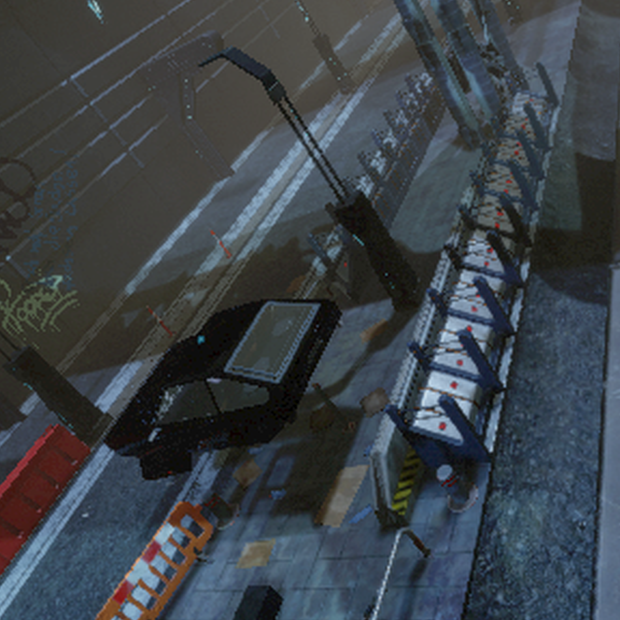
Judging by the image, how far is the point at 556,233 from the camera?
13002 mm

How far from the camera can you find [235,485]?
1225cm

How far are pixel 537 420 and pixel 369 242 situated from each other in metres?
4.40

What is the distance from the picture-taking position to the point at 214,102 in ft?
93.9

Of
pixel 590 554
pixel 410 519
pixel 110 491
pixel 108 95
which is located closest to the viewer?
pixel 590 554

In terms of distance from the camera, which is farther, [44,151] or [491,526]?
[44,151]

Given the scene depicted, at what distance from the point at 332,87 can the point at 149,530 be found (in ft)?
73.6

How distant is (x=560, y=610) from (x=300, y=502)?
4.23m

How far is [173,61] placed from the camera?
81.0ft

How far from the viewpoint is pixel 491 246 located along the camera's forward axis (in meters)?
11.2

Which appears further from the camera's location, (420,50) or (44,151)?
(44,151)

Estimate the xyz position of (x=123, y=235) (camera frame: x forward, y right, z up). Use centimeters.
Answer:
(2424, -592, 260)

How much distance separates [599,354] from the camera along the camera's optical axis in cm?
1081

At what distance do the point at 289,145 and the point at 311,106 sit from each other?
389 centimetres

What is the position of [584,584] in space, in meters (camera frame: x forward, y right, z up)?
(8.27, 3.40, -3.34)

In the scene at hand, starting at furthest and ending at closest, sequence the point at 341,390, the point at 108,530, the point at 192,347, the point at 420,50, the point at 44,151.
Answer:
the point at 44,151
the point at 420,50
the point at 108,530
the point at 341,390
the point at 192,347

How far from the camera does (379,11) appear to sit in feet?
125

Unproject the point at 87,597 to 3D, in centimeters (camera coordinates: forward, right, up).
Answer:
(1234, -340, -453)

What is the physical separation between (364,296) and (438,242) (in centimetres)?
195

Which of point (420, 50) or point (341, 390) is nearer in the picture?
point (341, 390)

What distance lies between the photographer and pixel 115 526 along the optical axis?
1343 centimetres

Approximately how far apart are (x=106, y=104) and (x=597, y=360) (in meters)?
19.4

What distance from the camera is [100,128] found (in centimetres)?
2404
